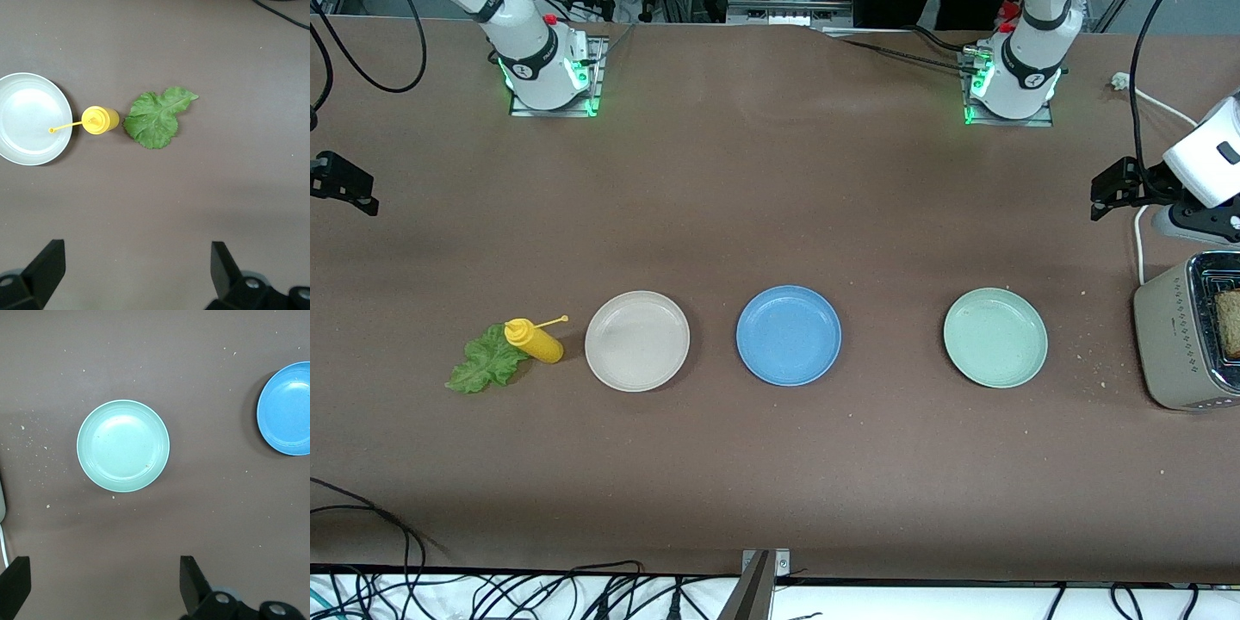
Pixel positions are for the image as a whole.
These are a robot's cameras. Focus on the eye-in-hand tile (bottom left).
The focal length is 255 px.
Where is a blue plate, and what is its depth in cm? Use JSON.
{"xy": [295, 408], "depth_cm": 54.8}
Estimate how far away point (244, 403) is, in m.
0.552
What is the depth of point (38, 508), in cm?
58.1
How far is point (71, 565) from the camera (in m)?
0.605
